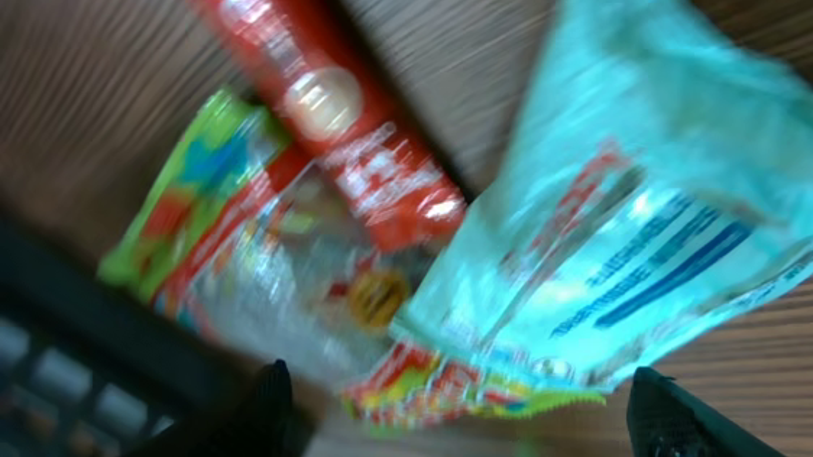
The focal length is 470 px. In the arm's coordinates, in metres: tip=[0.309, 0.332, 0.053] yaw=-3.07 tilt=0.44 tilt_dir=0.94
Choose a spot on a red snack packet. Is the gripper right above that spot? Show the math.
Red snack packet: at (339, 110)
Going straight down, the gripper lands at: (500, 260)
Error right in the image ≈ -0.048 m
Error up in the image ≈ 0.026 m
Image right, in the arm's axes = (cos(yaw), sin(yaw)) = (cos(-3.07), sin(-3.07)) = (-0.997, -0.072)
Image up, in the arm's axes = (-sin(yaw), cos(yaw)) = (0.072, -0.997)
Move = error right × image right + error up × image up = -0.048 × (-0.997, -0.072) + 0.026 × (0.072, -0.997) = (0.050, -0.022) m
Target = tip + move = (0.309, 0.332) + (0.050, -0.022) = (0.359, 0.310) m
Length of the move = √(0.050² + (-0.022)²) = 0.055 m
Lined up (within 0.02 m)? 0.055 ≥ 0.02, so no
